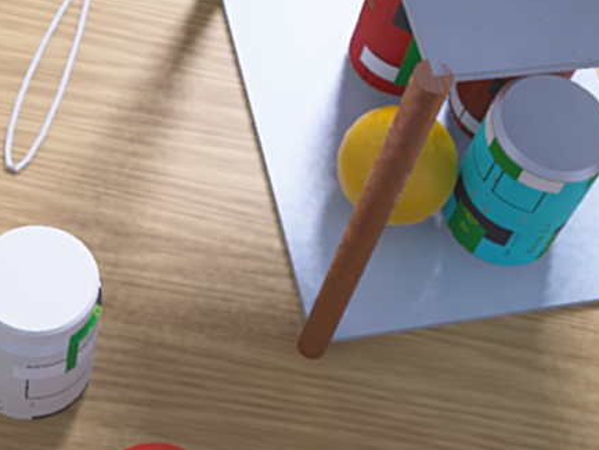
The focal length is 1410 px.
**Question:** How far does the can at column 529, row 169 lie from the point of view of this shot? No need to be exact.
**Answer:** The camera is separated from the can at column 529, row 169 by 78 centimetres.

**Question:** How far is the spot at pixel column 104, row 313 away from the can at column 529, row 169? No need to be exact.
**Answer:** Between the spot at pixel column 104, row 313 and the can at column 529, row 169, the distance is 25 centimetres.

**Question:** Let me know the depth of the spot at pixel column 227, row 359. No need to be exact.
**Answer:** The z-distance from the camera to the spot at pixel column 227, row 359 is 81 centimetres.

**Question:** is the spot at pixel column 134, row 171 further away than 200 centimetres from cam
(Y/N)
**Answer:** N.

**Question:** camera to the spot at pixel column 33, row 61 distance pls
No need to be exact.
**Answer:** The camera sees the spot at pixel column 33, row 61 at a depth of 89 centimetres.

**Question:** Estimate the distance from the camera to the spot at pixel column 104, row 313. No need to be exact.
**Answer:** Seen from the camera, the spot at pixel column 104, row 313 lies at a depth of 81 centimetres.

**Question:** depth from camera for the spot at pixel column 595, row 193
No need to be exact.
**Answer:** The spot at pixel column 595, row 193 is at a depth of 91 centimetres.

